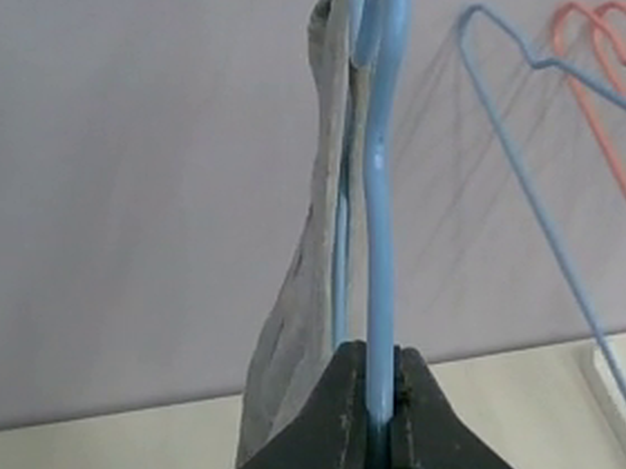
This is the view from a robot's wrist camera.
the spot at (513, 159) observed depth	55.8 centimetres
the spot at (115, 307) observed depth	57.7 centimetres
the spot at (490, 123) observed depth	54.0 centimetres
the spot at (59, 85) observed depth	44.2 centimetres
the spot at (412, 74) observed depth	49.4 centimetres
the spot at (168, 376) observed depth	65.2 centimetres
